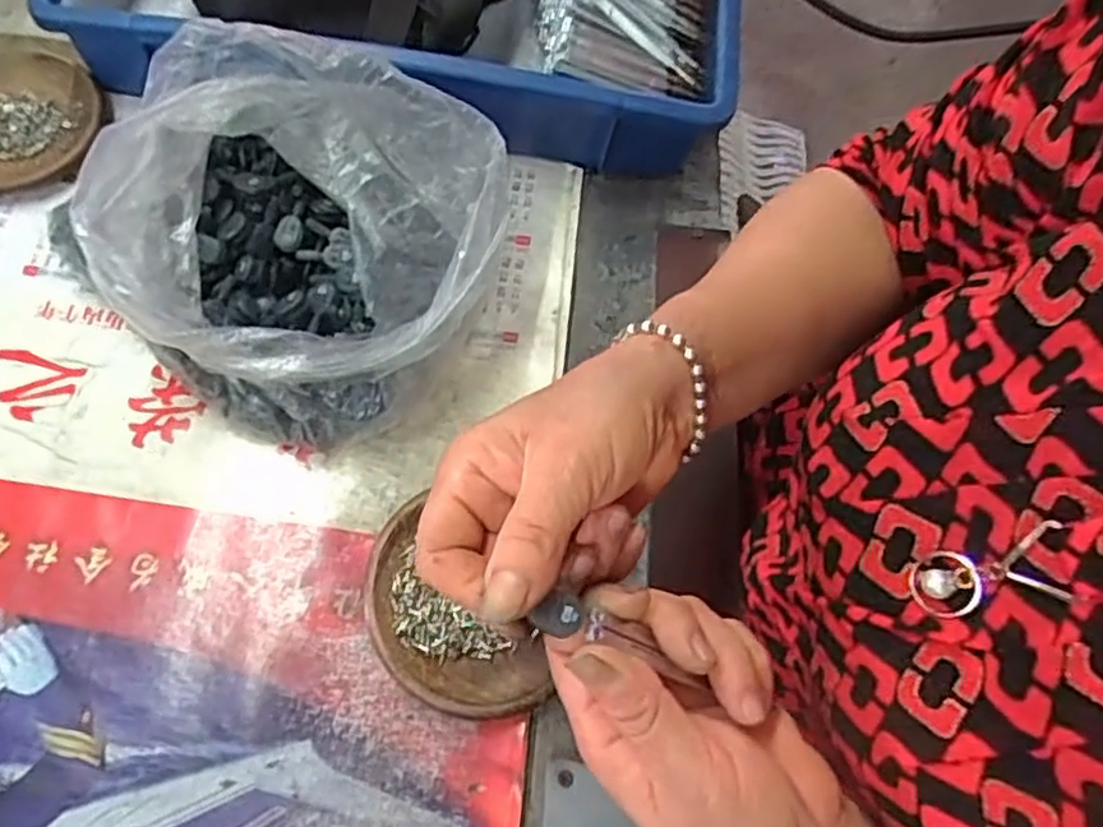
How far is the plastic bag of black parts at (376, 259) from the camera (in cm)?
43.0
